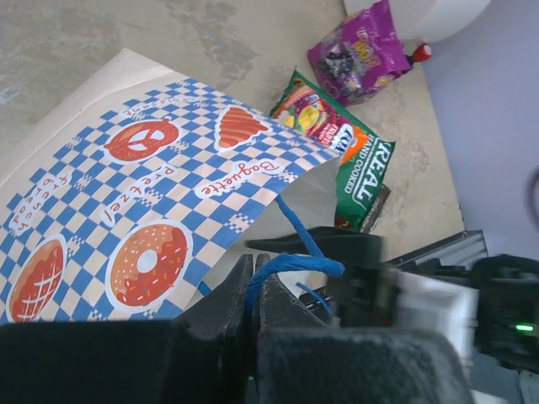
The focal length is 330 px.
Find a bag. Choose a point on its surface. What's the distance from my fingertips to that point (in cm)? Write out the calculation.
Where the fingertips would meet: pixel (255, 260), depth ≈ 14.8 cm
Bag: pixel (360, 58), depth ≈ 56.3 cm
Forward = object depth - fingertip depth = 56.3 - 14.8 = 41.5 cm
Right of the fingertips ≈ 15.7 cm
Down from the fingertips ≈ -27.8 cm
Distance = √(forward² + right² + down²) = √(41.5² + 15.7² + (-27.8)²) = 52.4 cm
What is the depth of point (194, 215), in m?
0.184
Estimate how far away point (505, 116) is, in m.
0.729
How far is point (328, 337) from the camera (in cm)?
3.3
